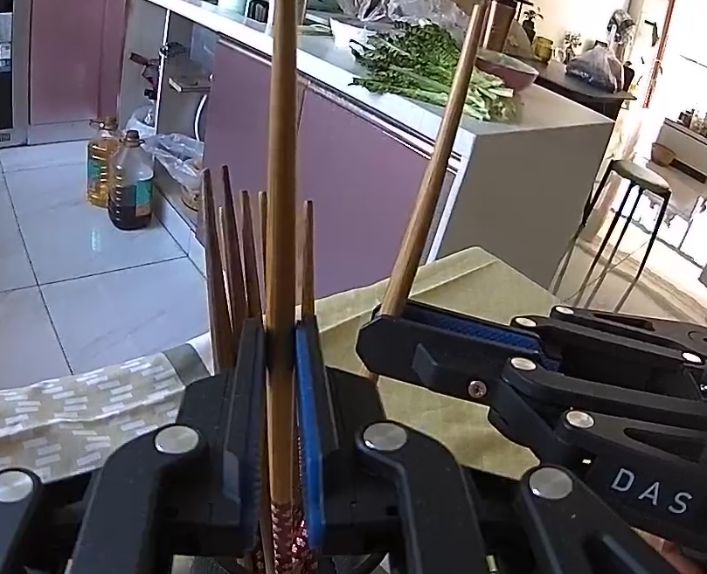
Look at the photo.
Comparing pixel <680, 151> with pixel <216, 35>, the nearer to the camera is pixel <216, 35>.
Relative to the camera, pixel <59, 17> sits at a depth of 1.8 m.
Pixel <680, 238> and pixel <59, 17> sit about 4.4 m from each other.
